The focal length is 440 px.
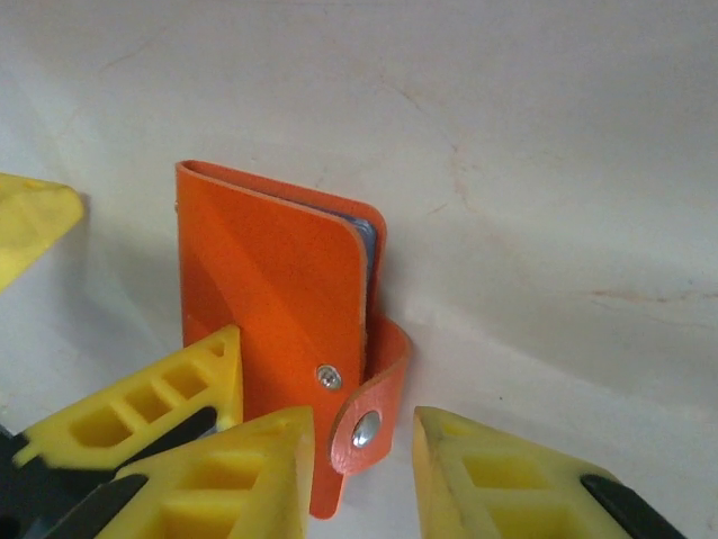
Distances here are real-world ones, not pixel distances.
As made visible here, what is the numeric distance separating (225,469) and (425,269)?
0.068 meters

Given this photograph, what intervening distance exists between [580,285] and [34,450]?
0.122 m

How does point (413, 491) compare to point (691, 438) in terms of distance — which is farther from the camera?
point (413, 491)

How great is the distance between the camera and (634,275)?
0.093m

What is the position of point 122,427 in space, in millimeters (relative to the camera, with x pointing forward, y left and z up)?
(105, 57, -38)

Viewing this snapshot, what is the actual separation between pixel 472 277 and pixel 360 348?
1.32 inches

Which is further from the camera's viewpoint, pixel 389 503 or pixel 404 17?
pixel 389 503

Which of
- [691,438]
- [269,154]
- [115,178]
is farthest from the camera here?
[115,178]

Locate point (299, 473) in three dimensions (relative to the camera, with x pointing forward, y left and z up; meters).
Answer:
(0.077, 0.010, -0.036)

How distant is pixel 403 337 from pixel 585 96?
72mm

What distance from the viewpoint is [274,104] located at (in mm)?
124

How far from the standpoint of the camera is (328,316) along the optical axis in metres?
0.117

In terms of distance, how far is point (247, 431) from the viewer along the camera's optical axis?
0.078m

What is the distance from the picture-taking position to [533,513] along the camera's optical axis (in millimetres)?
59

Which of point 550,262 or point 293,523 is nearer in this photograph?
point 293,523

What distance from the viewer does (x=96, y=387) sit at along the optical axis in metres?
0.227

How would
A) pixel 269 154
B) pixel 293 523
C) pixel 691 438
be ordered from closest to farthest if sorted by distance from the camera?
pixel 293 523 → pixel 691 438 → pixel 269 154

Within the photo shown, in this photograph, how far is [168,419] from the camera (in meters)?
0.105

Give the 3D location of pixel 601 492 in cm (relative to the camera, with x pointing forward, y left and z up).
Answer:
(6.0, -3.3, -3.1)

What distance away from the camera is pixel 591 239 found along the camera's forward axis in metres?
0.095

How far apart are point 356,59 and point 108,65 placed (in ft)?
0.325

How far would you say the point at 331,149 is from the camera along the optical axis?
0.120m

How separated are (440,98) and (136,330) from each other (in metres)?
0.162
